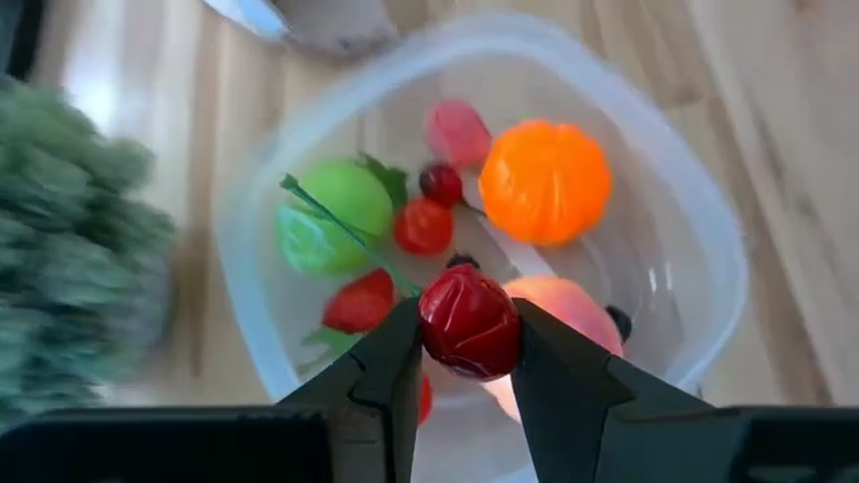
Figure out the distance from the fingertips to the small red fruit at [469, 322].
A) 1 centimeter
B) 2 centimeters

B)

